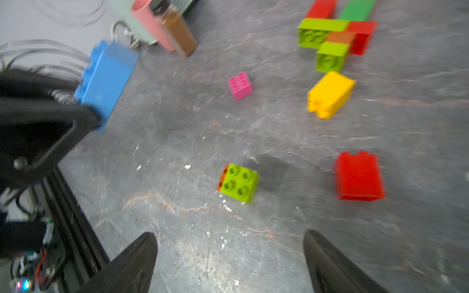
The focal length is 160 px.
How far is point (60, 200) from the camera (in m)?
0.383
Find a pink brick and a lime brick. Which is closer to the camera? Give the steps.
Pink brick: pixel (240, 83), depth ≈ 27.6 cm
Lime brick: pixel (241, 178), depth ≈ 17.2 cm
Depths: 17.2 < 27.6
Closer: lime brick
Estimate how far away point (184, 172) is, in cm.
27.8
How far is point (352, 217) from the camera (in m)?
0.174
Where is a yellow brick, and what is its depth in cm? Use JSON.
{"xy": [328, 96], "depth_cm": 19.8}
